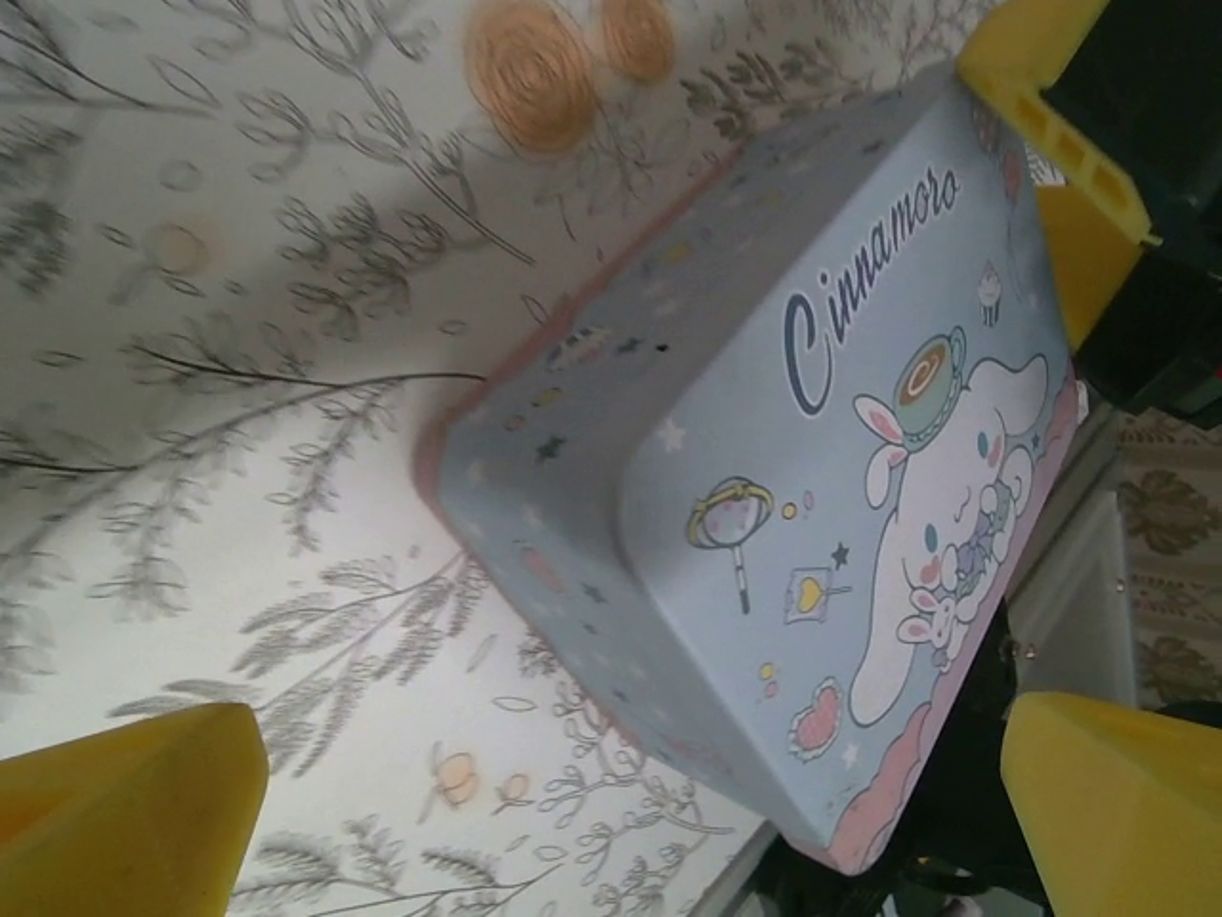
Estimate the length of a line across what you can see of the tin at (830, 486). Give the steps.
Physical size: about 17.6 cm
Opposite edges: (600, 701), (1053, 280)
Size in the image = sqrt((1053 - 600)^2 + (701 - 280)^2) = 618 px
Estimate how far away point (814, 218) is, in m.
0.154
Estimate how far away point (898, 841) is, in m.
0.309
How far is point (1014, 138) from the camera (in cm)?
19.2
